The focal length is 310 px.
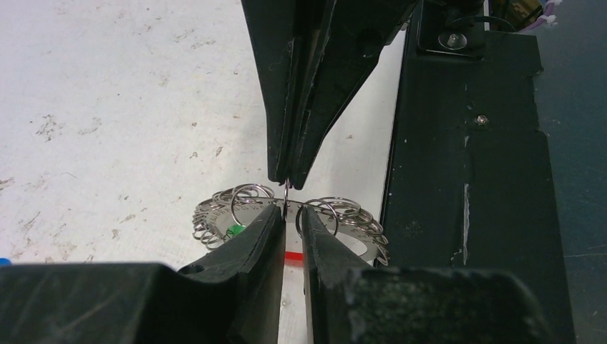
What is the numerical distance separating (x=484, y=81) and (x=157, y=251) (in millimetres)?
350

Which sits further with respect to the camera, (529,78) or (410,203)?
(529,78)

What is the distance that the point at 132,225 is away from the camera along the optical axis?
10.42 inches

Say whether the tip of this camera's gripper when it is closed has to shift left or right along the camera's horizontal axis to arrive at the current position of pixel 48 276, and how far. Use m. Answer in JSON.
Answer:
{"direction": "left", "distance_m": 0.022}

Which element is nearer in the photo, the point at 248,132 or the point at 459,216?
the point at 459,216

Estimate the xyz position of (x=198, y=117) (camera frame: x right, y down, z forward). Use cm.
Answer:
(-10.6, -6.0, 31.7)

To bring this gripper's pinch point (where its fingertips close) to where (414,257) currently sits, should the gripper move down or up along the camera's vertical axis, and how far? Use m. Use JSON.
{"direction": "down", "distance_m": 0.046}

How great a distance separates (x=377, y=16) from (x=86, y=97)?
1.203 ft

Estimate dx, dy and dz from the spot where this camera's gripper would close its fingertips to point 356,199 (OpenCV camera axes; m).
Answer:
(0.052, 0.003, 0.115)

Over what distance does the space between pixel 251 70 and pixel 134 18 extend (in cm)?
19.8

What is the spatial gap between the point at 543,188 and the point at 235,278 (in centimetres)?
29.2

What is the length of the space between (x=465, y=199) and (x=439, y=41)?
0.189 m

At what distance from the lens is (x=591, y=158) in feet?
0.878

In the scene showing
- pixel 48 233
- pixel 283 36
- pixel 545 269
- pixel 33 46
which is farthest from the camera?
pixel 33 46

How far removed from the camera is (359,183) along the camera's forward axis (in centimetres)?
27.1

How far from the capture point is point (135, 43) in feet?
1.245

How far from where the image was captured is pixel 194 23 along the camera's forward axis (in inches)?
15.38

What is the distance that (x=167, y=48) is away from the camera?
0.371 meters

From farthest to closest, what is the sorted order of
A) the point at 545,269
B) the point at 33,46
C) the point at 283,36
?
the point at 33,46 → the point at 545,269 → the point at 283,36

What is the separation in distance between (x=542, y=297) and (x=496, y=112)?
6.57 inches

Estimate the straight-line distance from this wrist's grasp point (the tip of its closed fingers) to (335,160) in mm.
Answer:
142

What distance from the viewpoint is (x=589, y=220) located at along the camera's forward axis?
0.795 feet

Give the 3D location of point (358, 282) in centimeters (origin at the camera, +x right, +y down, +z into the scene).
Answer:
(0.6, 1.1, 3.2)

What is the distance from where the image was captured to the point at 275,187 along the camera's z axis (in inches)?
10.76

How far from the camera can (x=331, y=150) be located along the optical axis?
0.949 feet

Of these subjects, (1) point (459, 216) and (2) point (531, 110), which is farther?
(2) point (531, 110)

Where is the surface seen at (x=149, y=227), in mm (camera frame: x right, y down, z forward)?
(-130, 44, 263)
